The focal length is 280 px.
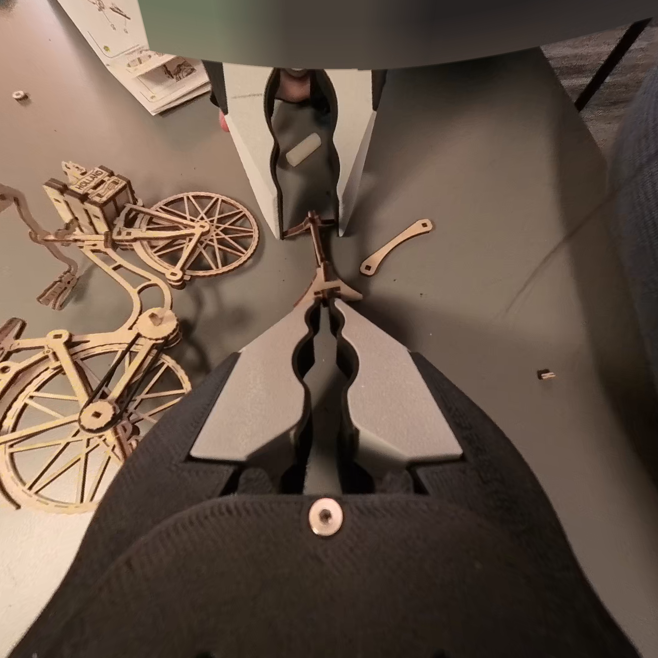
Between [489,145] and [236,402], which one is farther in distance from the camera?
[489,145]

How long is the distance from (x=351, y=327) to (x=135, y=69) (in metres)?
0.257

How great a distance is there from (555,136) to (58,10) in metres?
0.472

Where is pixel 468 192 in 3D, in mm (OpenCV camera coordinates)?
(94, -91, 184)

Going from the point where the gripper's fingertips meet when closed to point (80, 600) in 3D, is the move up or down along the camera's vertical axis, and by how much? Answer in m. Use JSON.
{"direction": "down", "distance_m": 0.058}

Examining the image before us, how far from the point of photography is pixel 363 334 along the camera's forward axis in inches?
4.17

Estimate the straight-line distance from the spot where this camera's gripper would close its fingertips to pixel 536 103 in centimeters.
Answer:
22.9

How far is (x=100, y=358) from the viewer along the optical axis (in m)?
0.154

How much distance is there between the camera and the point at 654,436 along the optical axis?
132 millimetres

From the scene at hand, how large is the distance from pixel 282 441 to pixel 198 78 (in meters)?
0.288

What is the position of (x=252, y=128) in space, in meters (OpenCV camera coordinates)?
(-0.039, -0.102, 0.141)

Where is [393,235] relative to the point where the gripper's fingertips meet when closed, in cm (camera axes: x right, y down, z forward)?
(4.1, -4.4, 2.3)

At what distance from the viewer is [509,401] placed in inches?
5.52

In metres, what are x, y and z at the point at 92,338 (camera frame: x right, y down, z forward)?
(-0.108, 0.004, 0.126)

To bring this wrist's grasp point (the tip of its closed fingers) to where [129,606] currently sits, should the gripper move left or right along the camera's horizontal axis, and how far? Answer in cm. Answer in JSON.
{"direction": "left", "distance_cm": 2.9}

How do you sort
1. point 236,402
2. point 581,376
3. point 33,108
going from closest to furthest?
point 236,402
point 581,376
point 33,108

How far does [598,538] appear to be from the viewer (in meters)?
0.120

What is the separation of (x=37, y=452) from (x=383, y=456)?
7.03 inches

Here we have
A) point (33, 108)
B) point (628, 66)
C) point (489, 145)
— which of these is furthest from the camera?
point (628, 66)

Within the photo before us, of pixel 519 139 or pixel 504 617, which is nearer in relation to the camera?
pixel 504 617

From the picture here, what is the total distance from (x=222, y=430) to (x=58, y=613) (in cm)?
3.6

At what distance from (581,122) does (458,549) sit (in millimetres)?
292

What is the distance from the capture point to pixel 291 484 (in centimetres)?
13.1

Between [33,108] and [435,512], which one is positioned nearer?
[435,512]

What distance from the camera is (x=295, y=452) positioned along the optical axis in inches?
2.77

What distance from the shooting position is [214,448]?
6.5cm

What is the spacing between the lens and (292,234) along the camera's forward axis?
0.175m
